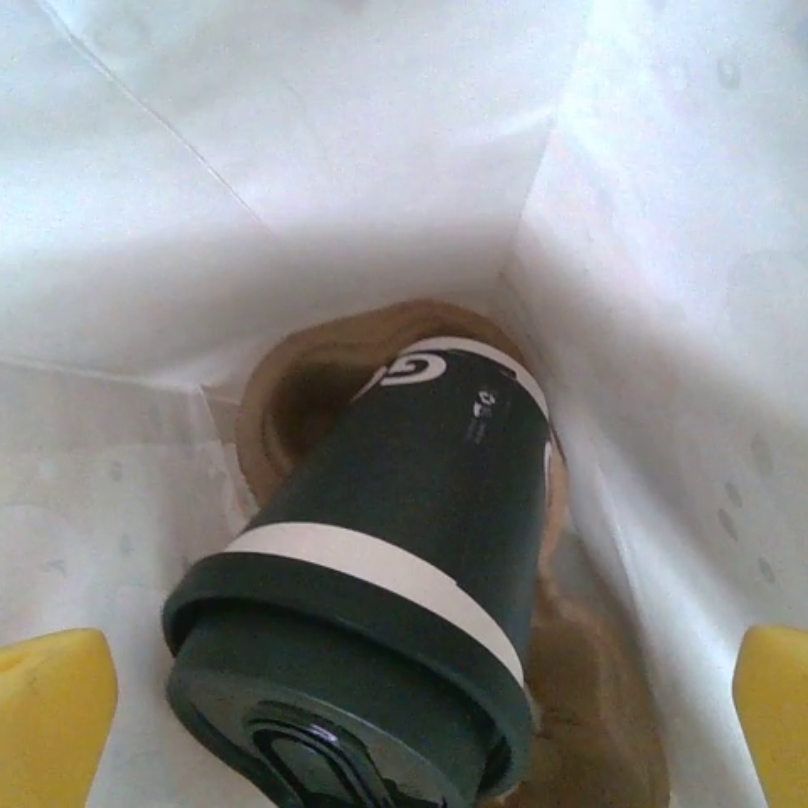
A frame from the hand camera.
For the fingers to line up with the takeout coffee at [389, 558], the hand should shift 0.7 centimetres left.
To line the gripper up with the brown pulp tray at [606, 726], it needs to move 6.6 centimetres right.
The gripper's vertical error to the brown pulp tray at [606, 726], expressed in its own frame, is 13.2 centimetres down.
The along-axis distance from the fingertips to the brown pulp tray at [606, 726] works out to 9.5 centimetres.
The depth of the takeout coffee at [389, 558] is 13.2 centimetres.
